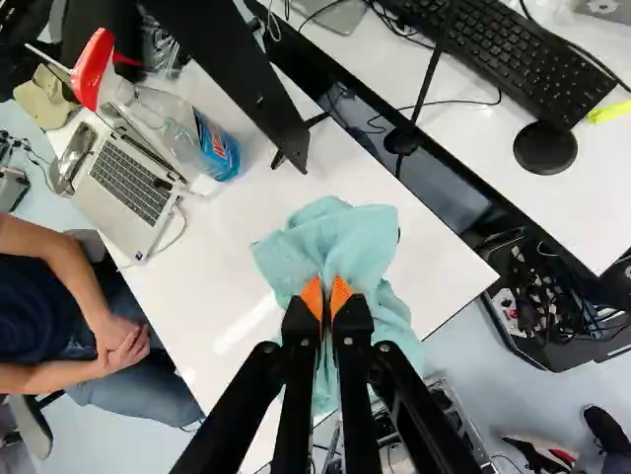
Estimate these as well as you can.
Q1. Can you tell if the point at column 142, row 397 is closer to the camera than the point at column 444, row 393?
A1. yes

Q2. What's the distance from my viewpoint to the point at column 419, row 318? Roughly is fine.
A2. Around 40 cm.

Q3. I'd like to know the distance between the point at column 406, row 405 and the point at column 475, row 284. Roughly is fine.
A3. approx 36 cm

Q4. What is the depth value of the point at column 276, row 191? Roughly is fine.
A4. It's about 49 cm away.

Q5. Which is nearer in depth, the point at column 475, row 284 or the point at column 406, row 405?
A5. Should be the point at column 406, row 405.

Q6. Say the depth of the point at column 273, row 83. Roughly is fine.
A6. The point at column 273, row 83 sits about 28 cm away.

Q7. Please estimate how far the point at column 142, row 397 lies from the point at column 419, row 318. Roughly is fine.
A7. I get 91 cm.

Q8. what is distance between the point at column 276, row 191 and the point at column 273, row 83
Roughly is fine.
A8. It's about 22 cm.

